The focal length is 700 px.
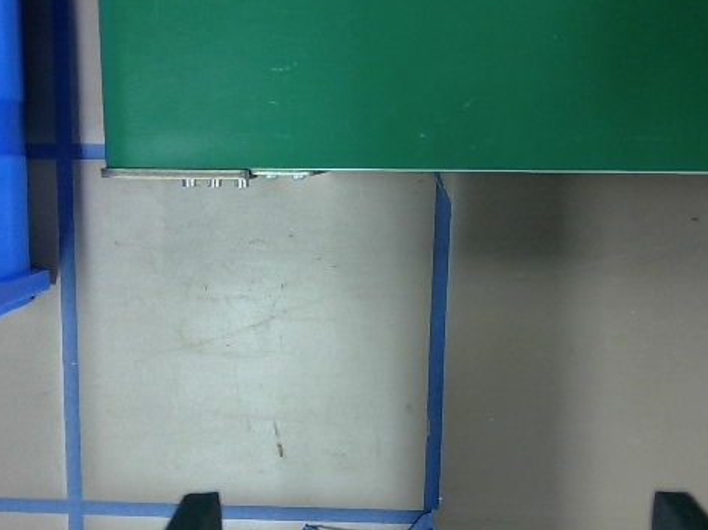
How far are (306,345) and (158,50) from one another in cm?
20.1

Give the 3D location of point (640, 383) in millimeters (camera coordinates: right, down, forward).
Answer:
(187, 78, 454)

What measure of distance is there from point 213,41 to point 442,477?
308mm

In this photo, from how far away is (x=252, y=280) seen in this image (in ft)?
1.505

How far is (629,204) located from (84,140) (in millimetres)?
346

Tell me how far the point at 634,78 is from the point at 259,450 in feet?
1.069

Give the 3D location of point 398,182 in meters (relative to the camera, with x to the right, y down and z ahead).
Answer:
(0.028, -0.052, 0.444)

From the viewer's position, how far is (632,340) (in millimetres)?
450

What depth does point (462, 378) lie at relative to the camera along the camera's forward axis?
46.1cm

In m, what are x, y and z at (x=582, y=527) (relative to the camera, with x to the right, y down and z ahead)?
(0.154, 0.177, 0.471)

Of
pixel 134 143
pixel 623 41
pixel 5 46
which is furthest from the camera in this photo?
pixel 5 46

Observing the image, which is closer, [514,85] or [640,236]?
[514,85]

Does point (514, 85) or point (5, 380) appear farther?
point (5, 380)

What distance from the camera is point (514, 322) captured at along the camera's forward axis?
17.83 inches

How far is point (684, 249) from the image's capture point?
0.439m

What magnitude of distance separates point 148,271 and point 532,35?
27.6 centimetres

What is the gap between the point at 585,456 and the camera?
0.464 m

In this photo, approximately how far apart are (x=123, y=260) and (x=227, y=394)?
110mm

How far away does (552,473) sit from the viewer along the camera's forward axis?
1.531 feet

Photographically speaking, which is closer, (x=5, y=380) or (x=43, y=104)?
(x=43, y=104)

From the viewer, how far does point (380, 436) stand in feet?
1.541

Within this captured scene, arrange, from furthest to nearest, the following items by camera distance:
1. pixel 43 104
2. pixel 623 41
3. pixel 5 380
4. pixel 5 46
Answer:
pixel 5 380 → pixel 43 104 → pixel 5 46 → pixel 623 41

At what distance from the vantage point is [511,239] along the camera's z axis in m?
0.445
